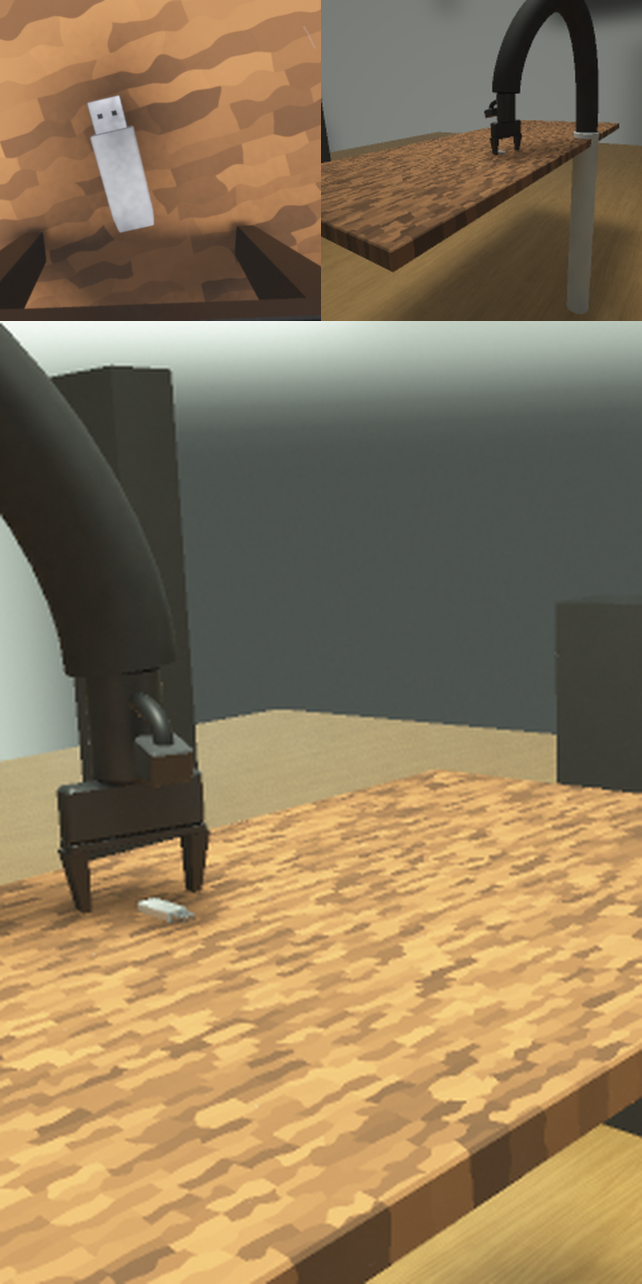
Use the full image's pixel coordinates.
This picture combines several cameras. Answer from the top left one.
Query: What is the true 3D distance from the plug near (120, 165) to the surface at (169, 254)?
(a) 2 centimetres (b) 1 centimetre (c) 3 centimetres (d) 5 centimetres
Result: d
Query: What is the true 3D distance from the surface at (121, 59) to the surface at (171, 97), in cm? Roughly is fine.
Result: 2 centimetres
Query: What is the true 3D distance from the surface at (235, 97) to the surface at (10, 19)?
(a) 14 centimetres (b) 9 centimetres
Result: b
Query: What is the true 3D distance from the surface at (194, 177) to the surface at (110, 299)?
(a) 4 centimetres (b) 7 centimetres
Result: b
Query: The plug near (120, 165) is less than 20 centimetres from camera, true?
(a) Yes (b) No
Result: a
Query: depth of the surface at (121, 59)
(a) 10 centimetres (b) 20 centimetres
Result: a
